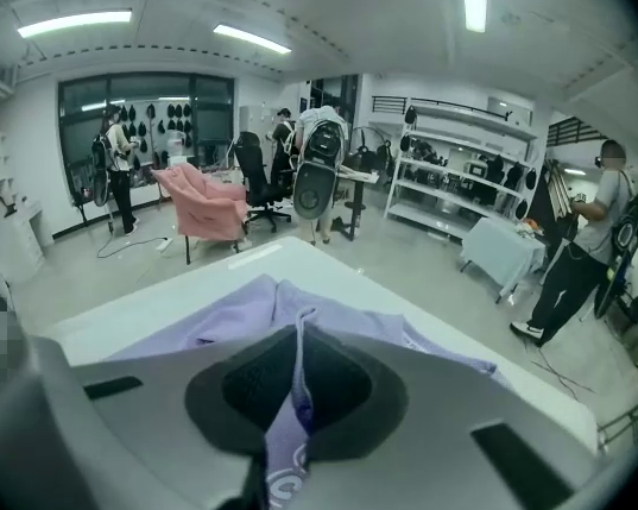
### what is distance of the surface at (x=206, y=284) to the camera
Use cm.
about 28.2 centimeters

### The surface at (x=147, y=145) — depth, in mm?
about 2093 millimeters

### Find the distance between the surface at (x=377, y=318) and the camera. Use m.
about 0.239 meters

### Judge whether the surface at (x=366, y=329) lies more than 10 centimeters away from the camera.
yep

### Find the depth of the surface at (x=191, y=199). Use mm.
about 1105 millimeters

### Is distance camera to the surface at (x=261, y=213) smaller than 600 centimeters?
yep

